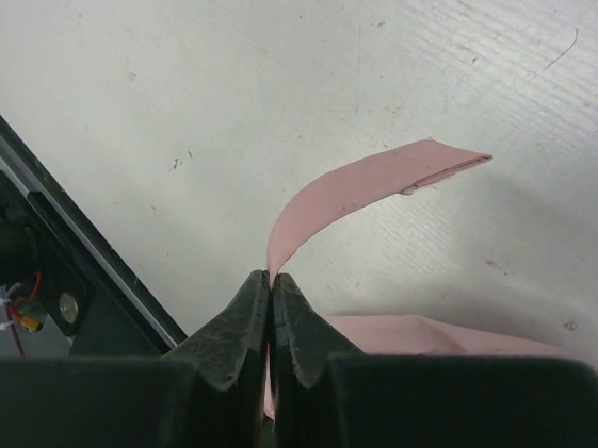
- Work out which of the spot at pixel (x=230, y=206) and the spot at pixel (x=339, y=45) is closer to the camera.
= spot at pixel (x=339, y=45)
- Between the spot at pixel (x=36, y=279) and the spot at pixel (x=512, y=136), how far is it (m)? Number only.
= 0.436
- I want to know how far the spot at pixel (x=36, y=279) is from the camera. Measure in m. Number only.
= 0.447
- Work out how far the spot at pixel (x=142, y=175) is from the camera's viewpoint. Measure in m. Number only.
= 0.369
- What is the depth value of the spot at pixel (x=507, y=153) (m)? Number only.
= 0.227
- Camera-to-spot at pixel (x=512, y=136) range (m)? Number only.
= 0.225
